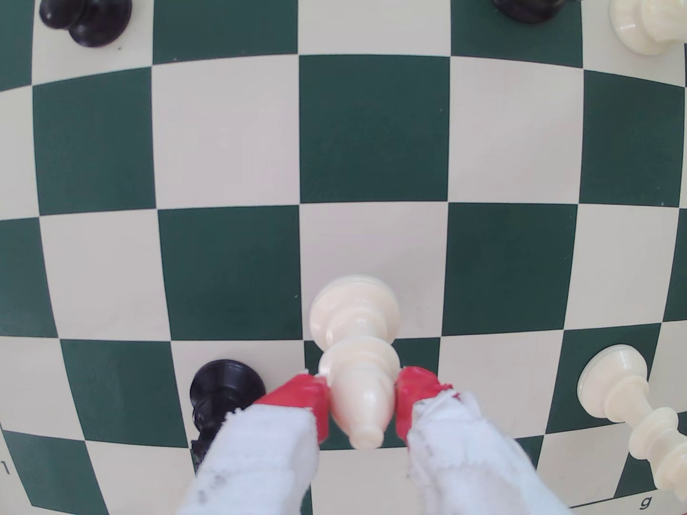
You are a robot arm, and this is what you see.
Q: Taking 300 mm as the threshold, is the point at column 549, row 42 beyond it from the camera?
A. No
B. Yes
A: A.
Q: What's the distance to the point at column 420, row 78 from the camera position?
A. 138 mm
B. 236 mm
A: A.
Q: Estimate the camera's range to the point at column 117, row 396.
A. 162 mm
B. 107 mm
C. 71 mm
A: A.
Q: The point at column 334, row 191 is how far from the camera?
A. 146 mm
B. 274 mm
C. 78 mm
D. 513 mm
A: A.
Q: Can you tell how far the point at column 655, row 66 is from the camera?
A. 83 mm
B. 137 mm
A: B.
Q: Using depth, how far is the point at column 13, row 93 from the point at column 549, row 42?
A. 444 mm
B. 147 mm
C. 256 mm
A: B.
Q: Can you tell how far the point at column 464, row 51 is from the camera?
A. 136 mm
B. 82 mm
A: A.
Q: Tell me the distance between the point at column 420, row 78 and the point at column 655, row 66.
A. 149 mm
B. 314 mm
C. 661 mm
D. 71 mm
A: D.
